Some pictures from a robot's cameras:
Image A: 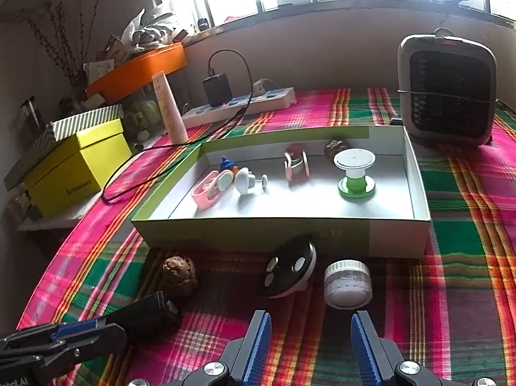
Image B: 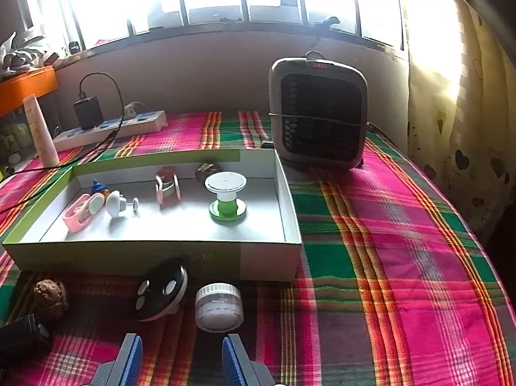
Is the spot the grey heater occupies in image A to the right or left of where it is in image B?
Right
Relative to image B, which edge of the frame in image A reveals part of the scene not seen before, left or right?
Left
